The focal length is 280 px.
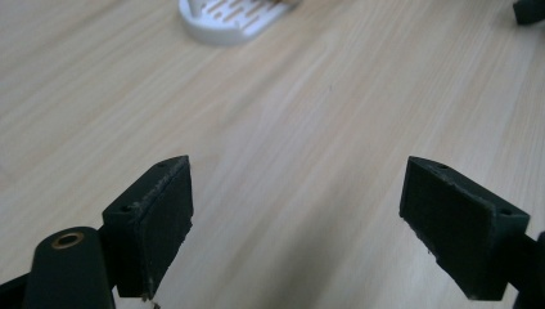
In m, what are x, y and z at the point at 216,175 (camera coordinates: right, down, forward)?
(-0.031, 0.012, 0.156)

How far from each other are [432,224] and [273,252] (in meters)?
0.076

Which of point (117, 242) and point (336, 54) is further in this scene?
point (336, 54)

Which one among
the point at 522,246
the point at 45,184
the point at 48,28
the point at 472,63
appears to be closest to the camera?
the point at 522,246

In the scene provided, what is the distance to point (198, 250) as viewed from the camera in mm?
137

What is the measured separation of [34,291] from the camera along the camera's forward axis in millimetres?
49

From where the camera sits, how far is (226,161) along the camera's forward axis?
16.0 cm

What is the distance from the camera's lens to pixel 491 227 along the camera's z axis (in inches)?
2.51

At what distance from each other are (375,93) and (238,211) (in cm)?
11.6

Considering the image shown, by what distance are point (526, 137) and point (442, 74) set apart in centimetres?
6.2

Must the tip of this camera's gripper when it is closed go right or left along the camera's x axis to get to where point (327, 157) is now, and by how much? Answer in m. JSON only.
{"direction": "right", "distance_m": 0.022}

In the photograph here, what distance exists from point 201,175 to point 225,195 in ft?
0.061

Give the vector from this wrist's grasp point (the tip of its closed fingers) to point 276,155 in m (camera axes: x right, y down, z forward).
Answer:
(-0.007, -0.007, 0.048)

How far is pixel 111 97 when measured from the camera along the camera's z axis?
18.4 centimetres

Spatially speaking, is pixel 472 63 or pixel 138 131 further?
pixel 472 63

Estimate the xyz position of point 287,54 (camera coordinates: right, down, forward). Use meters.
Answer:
(0.010, -0.072, 0.200)

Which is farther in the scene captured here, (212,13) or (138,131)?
(212,13)

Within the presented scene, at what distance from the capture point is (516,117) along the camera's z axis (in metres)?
0.173

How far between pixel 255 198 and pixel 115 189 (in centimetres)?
7.8

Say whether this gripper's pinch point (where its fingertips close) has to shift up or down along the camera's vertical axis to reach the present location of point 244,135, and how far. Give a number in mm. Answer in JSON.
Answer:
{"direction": "up", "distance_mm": 19}

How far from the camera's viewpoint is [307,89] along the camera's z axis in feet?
0.604

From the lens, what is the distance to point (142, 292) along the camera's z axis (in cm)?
6.8

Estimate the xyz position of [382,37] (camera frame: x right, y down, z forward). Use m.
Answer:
(0.082, -0.087, 0.208)

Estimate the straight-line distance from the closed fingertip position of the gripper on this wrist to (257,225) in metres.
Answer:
0.044

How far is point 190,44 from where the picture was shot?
20.7 centimetres

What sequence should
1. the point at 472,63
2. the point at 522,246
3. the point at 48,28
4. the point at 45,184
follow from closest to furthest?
the point at 522,246 → the point at 45,184 → the point at 472,63 → the point at 48,28

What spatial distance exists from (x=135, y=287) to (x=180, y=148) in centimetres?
10.6
